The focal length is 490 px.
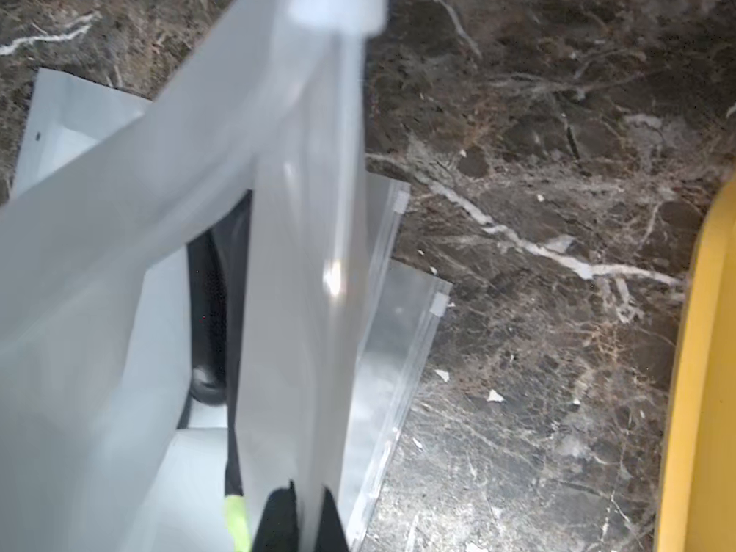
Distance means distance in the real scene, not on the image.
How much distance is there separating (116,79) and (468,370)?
0.319 m

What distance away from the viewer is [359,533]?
30.8cm

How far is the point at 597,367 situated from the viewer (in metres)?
0.273

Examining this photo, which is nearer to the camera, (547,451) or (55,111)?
(547,451)

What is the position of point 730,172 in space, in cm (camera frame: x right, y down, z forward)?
(16.5, -4.6, 25.6)

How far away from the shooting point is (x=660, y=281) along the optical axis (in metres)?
0.265

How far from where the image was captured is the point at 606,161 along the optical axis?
0.268m

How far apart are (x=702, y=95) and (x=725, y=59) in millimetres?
17

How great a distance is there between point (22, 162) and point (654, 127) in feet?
1.472

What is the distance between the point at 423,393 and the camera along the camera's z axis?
29.6cm

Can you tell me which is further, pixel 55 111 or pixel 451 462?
pixel 55 111

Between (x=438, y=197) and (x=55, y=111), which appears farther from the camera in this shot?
(x=55, y=111)

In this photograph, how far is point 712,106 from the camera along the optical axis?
256 millimetres

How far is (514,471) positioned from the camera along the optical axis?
0.285m

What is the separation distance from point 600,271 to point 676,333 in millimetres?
41

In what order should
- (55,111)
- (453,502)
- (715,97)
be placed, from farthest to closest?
1. (55,111)
2. (453,502)
3. (715,97)

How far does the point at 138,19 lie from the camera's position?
0.342 m

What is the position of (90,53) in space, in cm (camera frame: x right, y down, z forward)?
(-22.4, -16.7, 35.5)

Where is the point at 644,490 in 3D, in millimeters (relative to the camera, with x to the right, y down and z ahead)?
(129, 94, 270)

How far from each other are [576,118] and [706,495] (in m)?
0.175

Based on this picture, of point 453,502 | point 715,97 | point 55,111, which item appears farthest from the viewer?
point 55,111

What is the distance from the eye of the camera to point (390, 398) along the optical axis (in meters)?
0.300

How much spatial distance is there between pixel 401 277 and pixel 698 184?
5.82 inches
